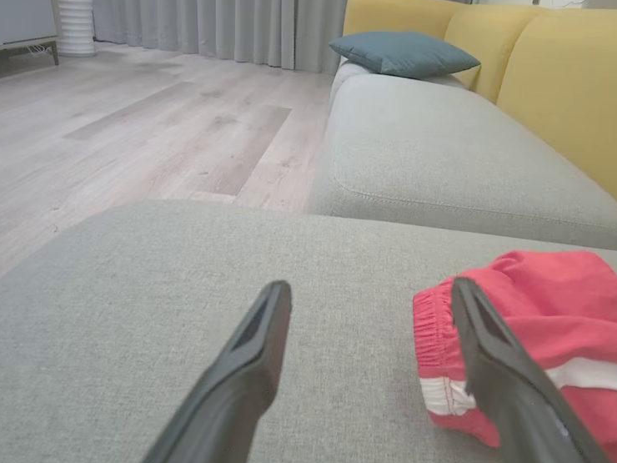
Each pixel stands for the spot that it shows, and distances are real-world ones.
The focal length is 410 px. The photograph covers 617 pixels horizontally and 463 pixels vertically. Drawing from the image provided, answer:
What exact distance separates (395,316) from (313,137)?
1.75 meters

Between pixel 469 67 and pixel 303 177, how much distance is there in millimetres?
875

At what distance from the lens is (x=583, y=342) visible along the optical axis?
0.18 meters

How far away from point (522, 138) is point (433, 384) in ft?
2.95

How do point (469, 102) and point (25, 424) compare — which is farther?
point (469, 102)

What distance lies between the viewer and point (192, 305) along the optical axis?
1.010ft

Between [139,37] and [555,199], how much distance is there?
3906 mm

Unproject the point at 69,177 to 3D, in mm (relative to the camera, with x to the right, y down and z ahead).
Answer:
(-725, -164, 1358)

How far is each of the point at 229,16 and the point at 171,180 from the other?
2.69m

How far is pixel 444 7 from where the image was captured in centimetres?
254.2

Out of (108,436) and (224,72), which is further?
(224,72)

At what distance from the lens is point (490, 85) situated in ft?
5.24

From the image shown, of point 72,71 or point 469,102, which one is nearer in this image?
point 469,102

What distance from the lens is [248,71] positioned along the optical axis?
3307 mm

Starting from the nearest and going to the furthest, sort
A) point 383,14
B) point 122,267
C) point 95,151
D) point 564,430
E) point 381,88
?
point 564,430
point 122,267
point 381,88
point 95,151
point 383,14

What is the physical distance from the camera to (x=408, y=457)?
0.669 feet

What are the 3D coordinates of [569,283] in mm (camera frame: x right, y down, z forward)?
(148, 29, 211)

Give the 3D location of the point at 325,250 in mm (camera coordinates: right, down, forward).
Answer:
(17, 18, 386)

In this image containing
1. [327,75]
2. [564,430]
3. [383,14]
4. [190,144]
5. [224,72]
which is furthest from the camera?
[327,75]

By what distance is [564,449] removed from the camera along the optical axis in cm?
5.4

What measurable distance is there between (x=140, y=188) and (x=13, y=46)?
67.19 inches

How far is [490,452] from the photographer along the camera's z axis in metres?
0.20

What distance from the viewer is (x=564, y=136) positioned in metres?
0.98
